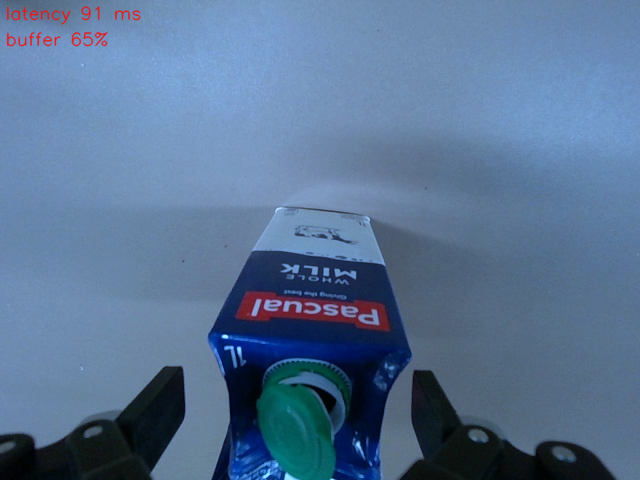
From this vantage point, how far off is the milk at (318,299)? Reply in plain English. 16.1cm or so.
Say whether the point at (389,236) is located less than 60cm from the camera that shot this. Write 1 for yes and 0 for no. 1
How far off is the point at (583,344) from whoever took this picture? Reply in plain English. 34.7cm or so.
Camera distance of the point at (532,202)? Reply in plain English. 30.5cm or so.
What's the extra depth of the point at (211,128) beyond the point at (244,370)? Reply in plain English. Something like 15.7cm.
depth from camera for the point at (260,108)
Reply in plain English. Roughly 28.6cm.
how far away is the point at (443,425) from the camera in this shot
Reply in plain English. The point at (443,425) sits about 11.5cm away.
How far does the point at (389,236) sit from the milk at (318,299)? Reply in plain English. Around 16.8cm.
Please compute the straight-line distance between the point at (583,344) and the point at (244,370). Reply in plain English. About 34.0cm, straight-line.
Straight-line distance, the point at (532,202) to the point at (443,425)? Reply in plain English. Approximately 24.6cm.
